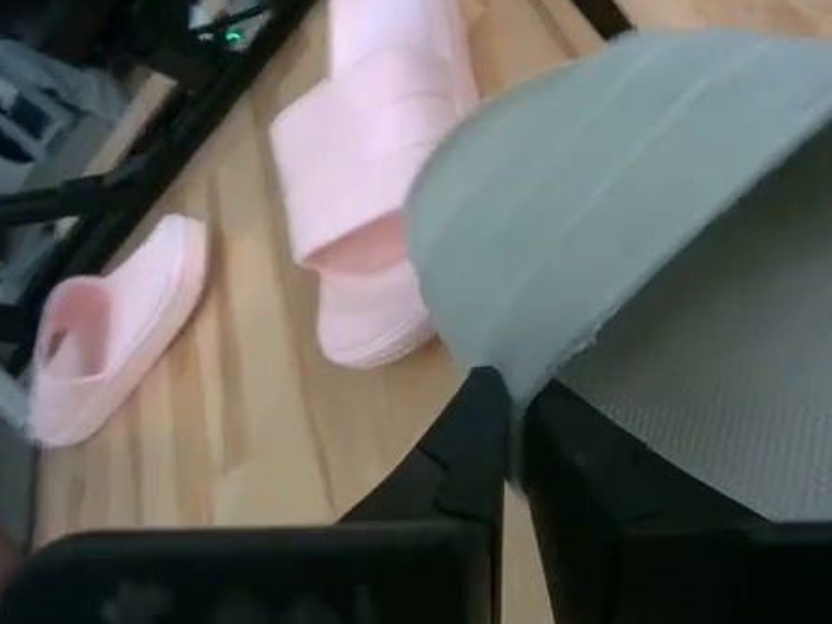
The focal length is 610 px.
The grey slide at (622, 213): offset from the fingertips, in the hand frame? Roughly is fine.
Right: 2 cm, then up: 3 cm, then forward: 1 cm.
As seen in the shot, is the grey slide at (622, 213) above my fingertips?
Yes.
